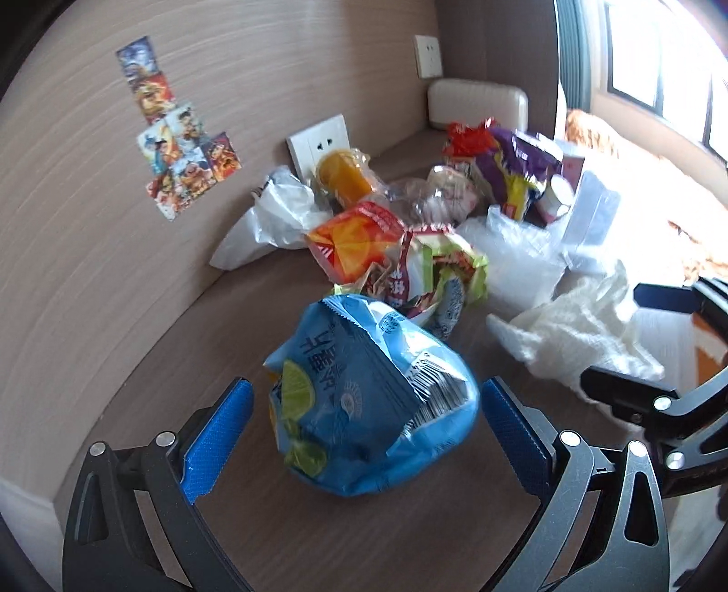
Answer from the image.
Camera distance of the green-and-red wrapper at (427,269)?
12.5 cm
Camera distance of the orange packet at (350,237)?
17.8 cm
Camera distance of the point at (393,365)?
8.5 cm
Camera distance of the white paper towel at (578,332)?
11.5 cm
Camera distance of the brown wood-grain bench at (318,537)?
10.7 cm
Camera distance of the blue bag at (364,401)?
8.7 cm
